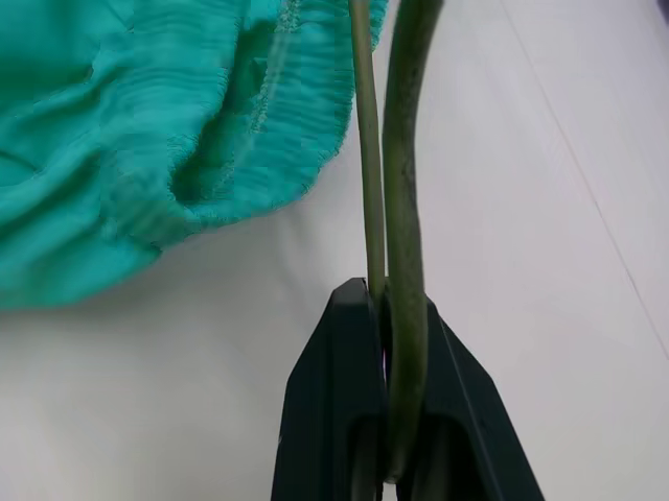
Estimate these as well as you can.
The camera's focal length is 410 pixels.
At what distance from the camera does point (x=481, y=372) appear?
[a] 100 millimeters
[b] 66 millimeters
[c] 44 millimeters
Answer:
b
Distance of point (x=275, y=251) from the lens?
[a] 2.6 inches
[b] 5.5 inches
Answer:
b
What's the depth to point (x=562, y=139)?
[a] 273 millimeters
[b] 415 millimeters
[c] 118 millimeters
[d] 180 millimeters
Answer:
a
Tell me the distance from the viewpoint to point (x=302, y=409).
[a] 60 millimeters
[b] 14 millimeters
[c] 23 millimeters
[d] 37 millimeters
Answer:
a
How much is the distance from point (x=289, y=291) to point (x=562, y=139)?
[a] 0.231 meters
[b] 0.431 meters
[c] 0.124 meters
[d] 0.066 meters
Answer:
a
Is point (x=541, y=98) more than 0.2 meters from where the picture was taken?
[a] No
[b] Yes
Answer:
b
